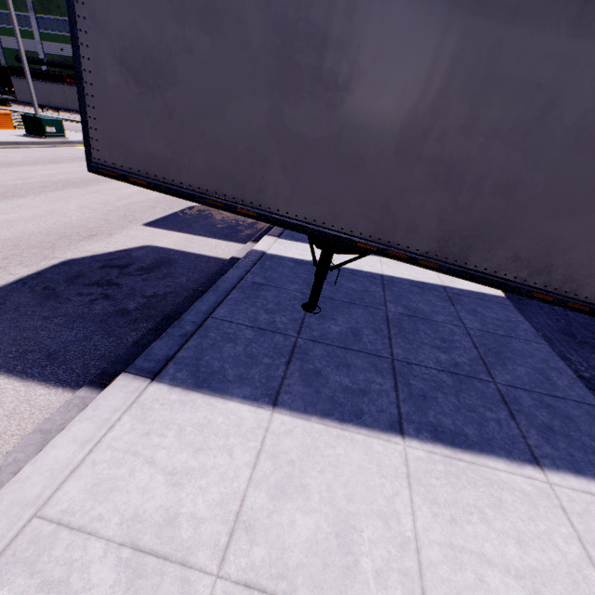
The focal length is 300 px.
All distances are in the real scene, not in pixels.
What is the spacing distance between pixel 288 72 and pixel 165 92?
57.2 inches

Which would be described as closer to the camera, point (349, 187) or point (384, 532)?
point (384, 532)

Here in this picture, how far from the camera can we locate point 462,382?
3.59 meters

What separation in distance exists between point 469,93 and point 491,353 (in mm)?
3251

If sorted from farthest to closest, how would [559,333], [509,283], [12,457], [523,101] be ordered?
[559,333] → [509,283] → [523,101] → [12,457]

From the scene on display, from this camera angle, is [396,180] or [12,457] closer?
[12,457]

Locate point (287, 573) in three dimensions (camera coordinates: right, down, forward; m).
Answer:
(-0.06, 1.70, 1.84)

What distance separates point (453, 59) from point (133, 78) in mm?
3417

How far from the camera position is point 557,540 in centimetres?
220

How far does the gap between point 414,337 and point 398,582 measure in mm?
2903

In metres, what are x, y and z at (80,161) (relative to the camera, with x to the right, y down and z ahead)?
(-10.30, -6.46, 14.12)

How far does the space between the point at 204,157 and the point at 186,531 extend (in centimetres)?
370

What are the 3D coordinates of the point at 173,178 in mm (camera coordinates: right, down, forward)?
(-1613, -1541, 3867)

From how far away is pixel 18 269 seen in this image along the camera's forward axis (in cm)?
501

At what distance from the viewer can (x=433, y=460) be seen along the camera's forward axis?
2637 millimetres

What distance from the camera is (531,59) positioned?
270cm

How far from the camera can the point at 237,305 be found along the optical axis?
14.5 feet

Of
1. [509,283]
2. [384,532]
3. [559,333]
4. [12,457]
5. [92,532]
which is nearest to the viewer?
[92,532]

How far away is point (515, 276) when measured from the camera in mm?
3588

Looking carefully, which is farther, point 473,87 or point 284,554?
point 473,87

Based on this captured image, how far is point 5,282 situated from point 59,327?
174 centimetres

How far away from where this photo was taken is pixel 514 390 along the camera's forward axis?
142 inches

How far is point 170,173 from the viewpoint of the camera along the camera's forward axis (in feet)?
12.6
